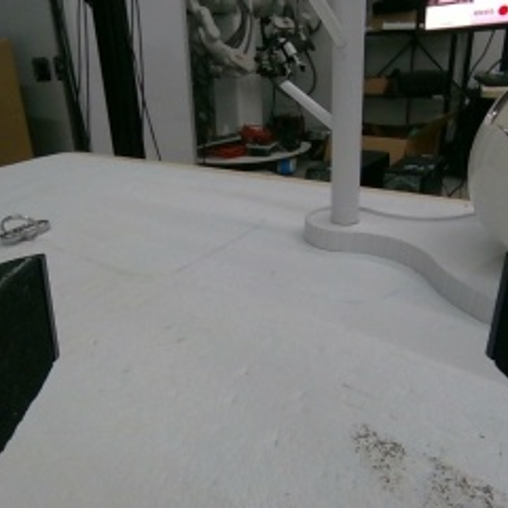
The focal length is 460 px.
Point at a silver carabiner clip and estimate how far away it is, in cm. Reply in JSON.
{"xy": [32, 227], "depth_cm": 39.7}
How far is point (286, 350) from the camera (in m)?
0.22
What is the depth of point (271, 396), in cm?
19.1
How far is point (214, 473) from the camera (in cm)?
15.9
